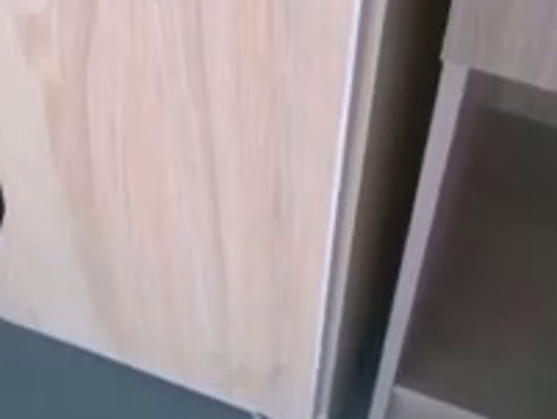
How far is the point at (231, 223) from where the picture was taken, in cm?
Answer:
63.3 centimeters
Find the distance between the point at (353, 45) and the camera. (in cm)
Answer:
47.2 centimeters
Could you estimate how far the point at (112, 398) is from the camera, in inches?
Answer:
38.4 inches
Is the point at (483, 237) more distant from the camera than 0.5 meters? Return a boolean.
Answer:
true
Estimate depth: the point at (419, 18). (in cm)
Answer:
52.2 centimeters
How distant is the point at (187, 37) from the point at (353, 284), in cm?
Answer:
26.2 centimeters
